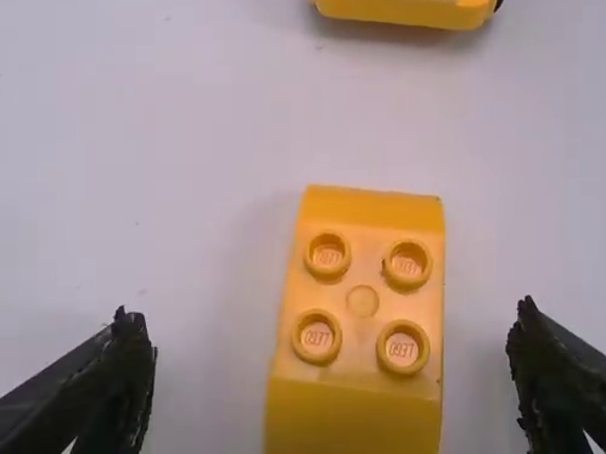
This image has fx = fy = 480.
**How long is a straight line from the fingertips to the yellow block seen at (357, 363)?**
0.011 m

